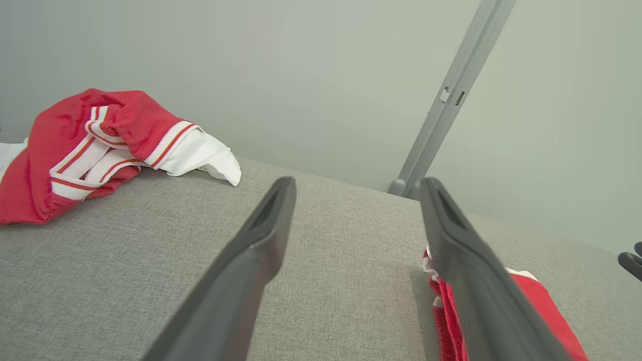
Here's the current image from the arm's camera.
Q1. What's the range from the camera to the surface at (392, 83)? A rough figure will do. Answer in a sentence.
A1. Its depth is about 0.63 metres.

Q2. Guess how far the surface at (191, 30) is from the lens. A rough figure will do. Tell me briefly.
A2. Estimated at 0.58 metres.

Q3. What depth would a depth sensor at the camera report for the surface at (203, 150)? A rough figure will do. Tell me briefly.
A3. 0.37 metres, roughly.

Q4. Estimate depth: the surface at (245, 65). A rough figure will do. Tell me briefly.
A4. Looks like 0.62 metres.

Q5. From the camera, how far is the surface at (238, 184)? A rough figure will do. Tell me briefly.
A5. 0.37 metres from the camera.

